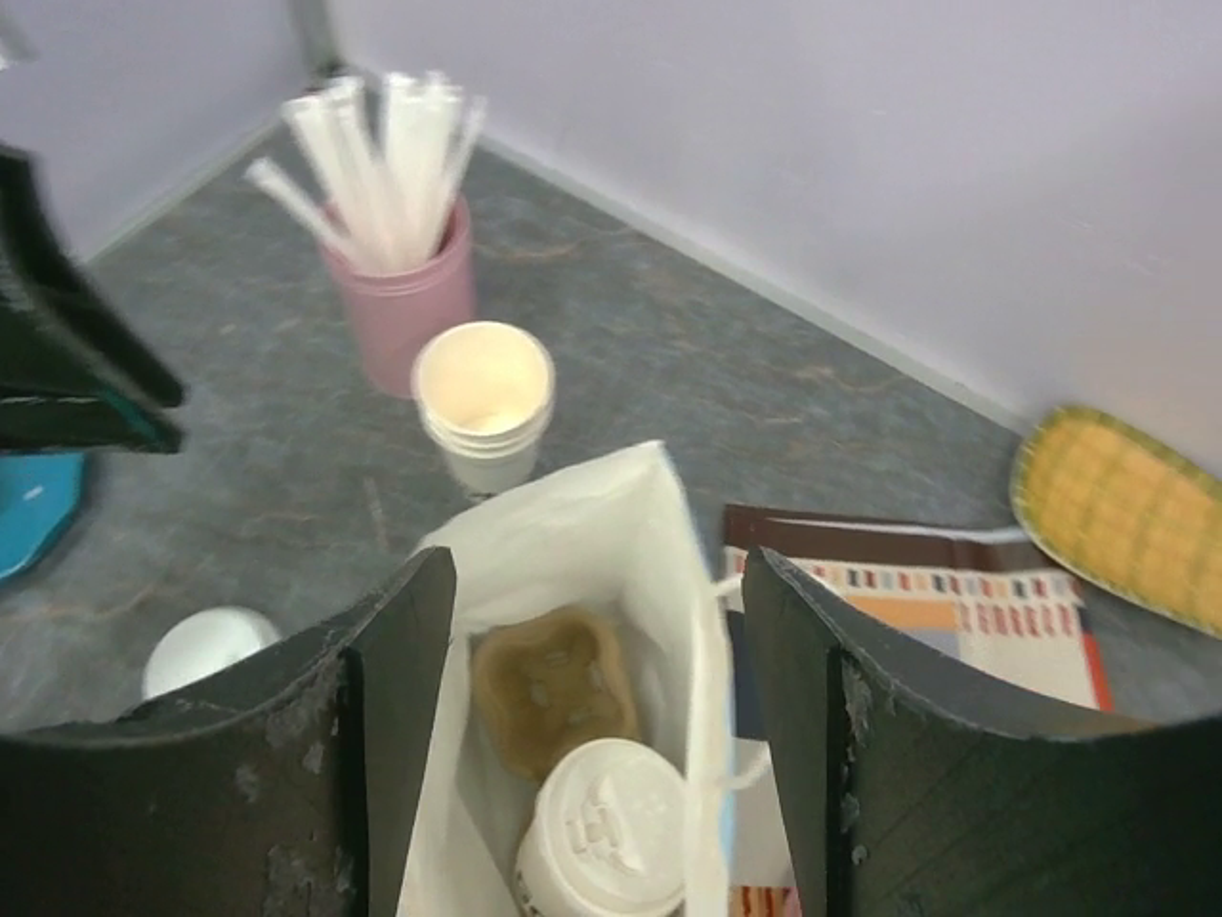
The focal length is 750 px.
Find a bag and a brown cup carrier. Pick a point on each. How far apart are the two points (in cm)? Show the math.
Bag: at (600, 535), depth ≈ 39.9 cm
Brown cup carrier: at (548, 677), depth ≈ 52.6 cm
Gap in the image plane ≈ 11.9 cm
Depth gap = 52.6 - 39.9 = 12.7 cm
Total distance = sqrt(gap in the image plane^2 + depth gap^2) = sqrt(11.9^2 + 12.7^2) = 17.4 cm
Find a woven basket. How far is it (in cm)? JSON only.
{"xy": [1104, 497], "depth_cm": 65.1}
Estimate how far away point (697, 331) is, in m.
0.707
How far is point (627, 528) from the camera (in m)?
0.393
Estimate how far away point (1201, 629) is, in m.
0.582
